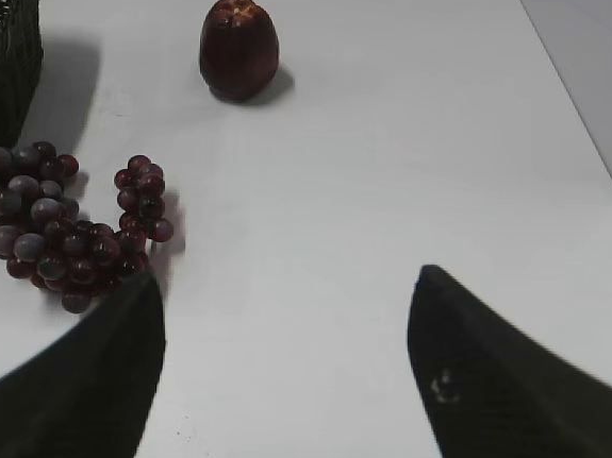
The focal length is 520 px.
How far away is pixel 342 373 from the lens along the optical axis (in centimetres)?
32.9

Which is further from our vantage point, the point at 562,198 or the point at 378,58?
the point at 378,58

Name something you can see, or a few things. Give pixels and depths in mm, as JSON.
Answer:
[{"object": "grapes", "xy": [53, 230], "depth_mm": 321}]

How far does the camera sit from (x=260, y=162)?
0.422 m

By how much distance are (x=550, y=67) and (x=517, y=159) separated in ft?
0.417

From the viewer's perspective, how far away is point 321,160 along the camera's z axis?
0.424 meters

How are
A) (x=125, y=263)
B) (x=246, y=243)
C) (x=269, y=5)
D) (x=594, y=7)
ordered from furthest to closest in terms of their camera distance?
(x=269, y=5)
(x=594, y=7)
(x=246, y=243)
(x=125, y=263)

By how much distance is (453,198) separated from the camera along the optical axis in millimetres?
405

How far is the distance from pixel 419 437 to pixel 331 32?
1.244 ft

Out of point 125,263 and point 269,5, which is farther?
point 269,5

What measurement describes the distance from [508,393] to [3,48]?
398 millimetres

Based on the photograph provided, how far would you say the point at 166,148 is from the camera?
1.405 feet

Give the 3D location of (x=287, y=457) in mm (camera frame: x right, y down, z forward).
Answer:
(-10, 128, 302)

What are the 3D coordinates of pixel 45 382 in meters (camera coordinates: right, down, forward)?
(-0.038, 0.022, 0.076)

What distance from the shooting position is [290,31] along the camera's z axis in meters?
0.515

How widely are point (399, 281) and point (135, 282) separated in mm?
275

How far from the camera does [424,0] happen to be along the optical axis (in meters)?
0.545

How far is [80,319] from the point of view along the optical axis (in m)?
0.345
